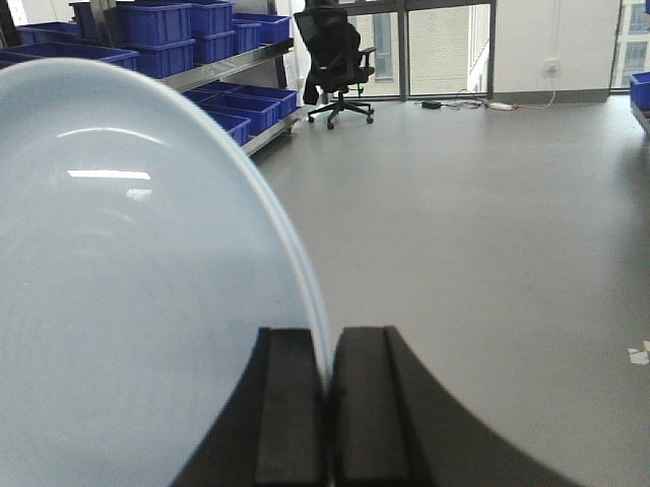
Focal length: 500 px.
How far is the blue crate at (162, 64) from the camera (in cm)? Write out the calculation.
Physical size ≈ 13.8 cm
Edge pixels: (161, 46), (163, 76)
Apparent size = √((163 − 161)² + (76 − 46)²) = 30 px
Distance from the camera = focal length × physical size / apparent size = 500 × 13.8 / 30 = 230.0 cm
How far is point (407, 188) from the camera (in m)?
2.87
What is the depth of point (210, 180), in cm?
14.3
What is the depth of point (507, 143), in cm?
342.3
